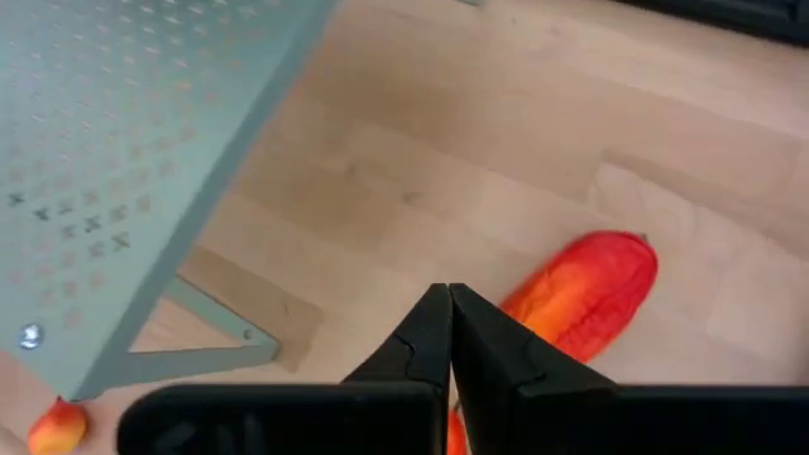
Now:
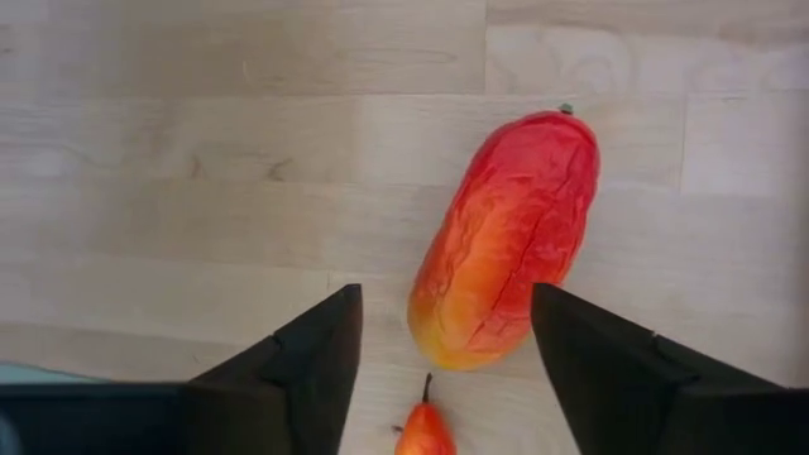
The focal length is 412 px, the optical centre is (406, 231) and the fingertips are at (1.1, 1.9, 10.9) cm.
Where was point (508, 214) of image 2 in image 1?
[585, 288]
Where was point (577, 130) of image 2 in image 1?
[649, 253]
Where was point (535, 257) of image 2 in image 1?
[592, 324]
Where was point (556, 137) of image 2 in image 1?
[633, 251]
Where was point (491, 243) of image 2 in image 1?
[567, 302]
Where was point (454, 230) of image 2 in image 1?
[540, 285]
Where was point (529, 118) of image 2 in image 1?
[617, 231]
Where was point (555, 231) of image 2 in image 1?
[612, 312]
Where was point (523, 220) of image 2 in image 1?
[594, 296]
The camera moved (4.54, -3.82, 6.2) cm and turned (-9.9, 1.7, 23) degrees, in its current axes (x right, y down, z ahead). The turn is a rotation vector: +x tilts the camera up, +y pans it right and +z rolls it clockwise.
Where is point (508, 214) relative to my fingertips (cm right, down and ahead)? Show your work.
In image 1: (585, 288)
Lens distortion: small
Without the rotation = (585, 288) rotated by (9.9, -1.7, -23) degrees = (566, 147)
Disparity in y = 147 - 214 = -67 px
Pixels from centre = 147 - 231 = -84 px
Depth = (focal length * move down - pixels from centre * move ahead) / disparity = (412 * (-3.82) - (-84) * 6.2) / (-67) = (-1573.84 - (-520.8)) / (-67) = -1053.04 / (-67) = 15.7 cm
Right of the camera = (x - centre x) * depth / focal length = (508 - 406) * 15.7 / 412 = 3.9 cm
Down from the camera = (y - centre y) * depth / focal length = (214 - 231) * 15.7 / 412 = -0.6 cm
Offset = (right, down, depth) - fingertips = (3.9, -0.6, 15.7) - (1.1, 1.9, 10.9) = (2.8, -2.5, 4.8) cm
Is that point where the fingertips would close? no
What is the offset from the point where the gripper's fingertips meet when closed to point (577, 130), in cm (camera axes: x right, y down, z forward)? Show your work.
In image 1: (649, 253)
Lens distortion: small
Without the rotation = (649, 253) rotated by (9.9, -1.7, -23) degrees = (614, 88)
Disparity in y = 88 - 130 = -42 px
Pixels from centre = 88 - 231 = -143 px
Depth = (focal length * move down - pixels from centre * move ahead) / disparity = (412 * (-3.82) - (-143) * 6.2) / (-42) = (-1573.84 - (-886.6)) / (-42) = -687.24 / (-42) = 16.4 cm
Right of the camera = (x - centre x) * depth / focal length = (577 - 406) * 16.4 / 412 = 6.8 cm
Down from the camera = (y - centre y) * depth / focal length = (130 - 231) * 16.4 / 412 = -4.0 cm
Offset = (right, down, depth) - fingertips = (6.8, -4.0, 16.4) - (1.1, 1.9, 10.9) = (5.7, -5.9, 5.5) cm
Is that point where the fingertips would close? no
